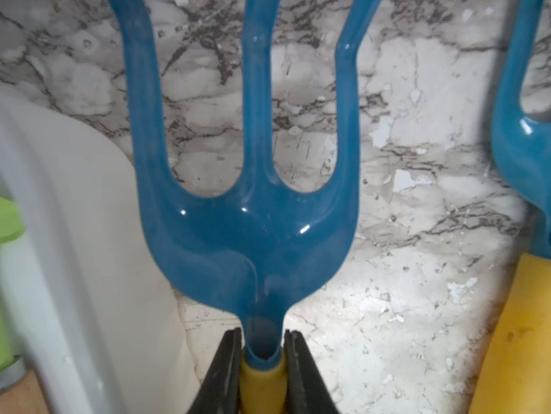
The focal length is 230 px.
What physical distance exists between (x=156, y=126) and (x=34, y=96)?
0.057 m

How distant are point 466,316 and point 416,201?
0.210 ft

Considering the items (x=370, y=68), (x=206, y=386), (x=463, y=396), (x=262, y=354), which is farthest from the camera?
(x=463, y=396)

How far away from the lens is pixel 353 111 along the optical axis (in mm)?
106

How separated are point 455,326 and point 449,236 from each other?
0.046 metres

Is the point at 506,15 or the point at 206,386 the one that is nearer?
the point at 206,386

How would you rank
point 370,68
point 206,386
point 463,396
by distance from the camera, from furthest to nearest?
point 463,396, point 370,68, point 206,386

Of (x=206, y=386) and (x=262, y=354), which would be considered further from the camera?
(x=262, y=354)

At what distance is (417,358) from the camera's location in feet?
0.417

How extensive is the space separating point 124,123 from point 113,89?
0.014 m

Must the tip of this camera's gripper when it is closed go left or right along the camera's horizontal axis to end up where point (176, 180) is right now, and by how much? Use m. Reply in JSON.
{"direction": "left", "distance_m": 0.040}

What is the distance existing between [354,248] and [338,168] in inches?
1.48

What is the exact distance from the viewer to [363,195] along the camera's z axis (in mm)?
112

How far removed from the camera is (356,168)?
0.110 meters

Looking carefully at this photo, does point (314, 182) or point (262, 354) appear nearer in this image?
point (262, 354)

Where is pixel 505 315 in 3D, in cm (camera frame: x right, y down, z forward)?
(10.7, 4.8, 11.6)

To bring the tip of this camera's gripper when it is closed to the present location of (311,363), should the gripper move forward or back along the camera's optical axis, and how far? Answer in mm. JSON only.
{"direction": "back", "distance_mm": 22}

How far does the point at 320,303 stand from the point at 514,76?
0.404 feet

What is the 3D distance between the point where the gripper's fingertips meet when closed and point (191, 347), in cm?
5.1

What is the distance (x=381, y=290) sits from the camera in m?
0.120

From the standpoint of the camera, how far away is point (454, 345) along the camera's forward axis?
12.7cm

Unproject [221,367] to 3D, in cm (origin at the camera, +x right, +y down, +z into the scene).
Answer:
(-1.7, 4.6, 7.0)

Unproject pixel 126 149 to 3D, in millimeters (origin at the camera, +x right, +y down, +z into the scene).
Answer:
(-70, -25, 104)

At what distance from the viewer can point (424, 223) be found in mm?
116

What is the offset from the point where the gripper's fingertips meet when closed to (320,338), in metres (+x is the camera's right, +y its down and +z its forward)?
(0.030, 0.013, 0.029)

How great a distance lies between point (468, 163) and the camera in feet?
0.367

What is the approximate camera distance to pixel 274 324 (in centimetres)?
8.9
